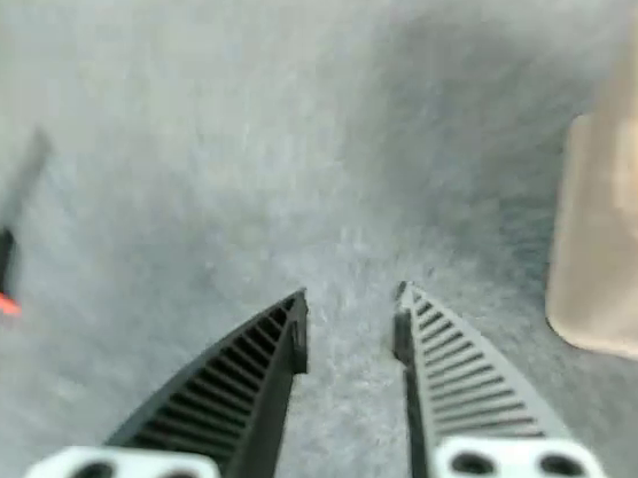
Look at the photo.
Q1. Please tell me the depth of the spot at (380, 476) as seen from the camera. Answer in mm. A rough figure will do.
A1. 271 mm

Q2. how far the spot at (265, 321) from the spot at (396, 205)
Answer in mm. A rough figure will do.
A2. 203 mm

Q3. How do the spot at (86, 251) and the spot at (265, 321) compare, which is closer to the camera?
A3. The spot at (265, 321)

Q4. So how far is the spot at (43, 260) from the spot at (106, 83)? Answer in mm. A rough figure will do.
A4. 142 mm

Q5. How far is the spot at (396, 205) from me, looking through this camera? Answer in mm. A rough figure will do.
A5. 311 mm

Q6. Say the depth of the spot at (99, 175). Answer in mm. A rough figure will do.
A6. 378 mm

